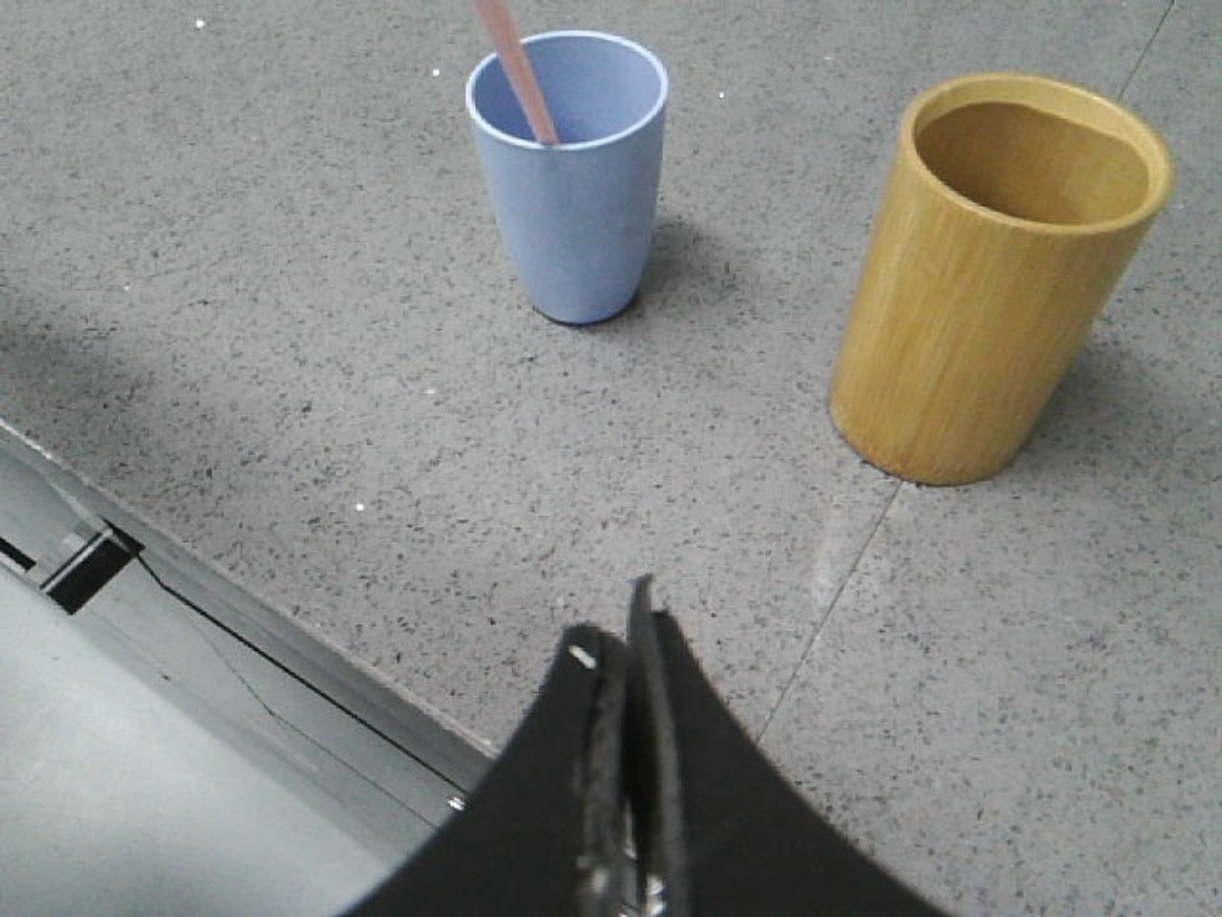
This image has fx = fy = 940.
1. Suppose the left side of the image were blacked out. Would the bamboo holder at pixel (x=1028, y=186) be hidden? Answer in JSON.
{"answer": "no"}
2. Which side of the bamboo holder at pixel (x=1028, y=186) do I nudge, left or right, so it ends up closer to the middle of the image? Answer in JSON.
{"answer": "right"}
